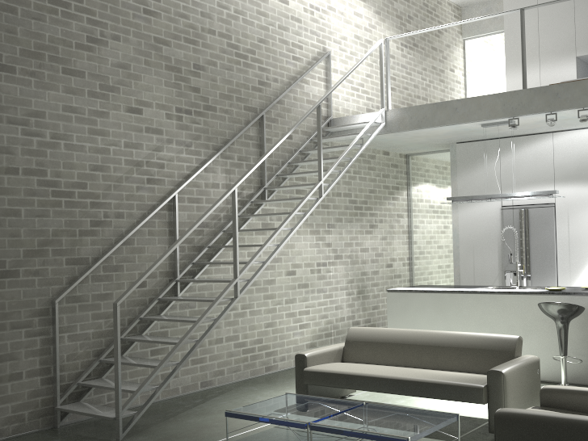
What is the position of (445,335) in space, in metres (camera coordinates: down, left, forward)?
(1.07, -1.40, 6.55)

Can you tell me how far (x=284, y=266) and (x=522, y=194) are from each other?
305 cm

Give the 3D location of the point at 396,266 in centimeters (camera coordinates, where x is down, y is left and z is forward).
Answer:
(72, -161, 1121)

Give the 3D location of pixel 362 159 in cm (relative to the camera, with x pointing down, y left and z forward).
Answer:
(-90, -101, 1057)

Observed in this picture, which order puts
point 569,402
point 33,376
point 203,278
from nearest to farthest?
point 569,402
point 33,376
point 203,278

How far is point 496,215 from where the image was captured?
995 cm

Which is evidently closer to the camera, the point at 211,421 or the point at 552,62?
the point at 211,421

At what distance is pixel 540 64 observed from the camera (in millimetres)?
11716

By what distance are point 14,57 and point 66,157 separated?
0.95 meters

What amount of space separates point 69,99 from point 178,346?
2.48m

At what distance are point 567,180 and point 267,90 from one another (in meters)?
4.12

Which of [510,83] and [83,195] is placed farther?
[510,83]

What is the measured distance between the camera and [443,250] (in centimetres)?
1117

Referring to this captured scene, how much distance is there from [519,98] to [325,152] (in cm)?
254

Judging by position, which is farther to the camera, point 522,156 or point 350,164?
point 522,156

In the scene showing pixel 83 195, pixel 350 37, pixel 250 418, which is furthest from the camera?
pixel 350 37

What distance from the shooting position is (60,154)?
6643 mm

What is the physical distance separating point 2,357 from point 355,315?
5323 millimetres

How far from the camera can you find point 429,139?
10.00 m

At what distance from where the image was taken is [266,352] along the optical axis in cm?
871

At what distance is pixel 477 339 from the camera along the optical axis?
634cm

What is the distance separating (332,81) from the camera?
33.0 ft

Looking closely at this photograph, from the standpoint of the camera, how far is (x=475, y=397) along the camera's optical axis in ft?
18.3
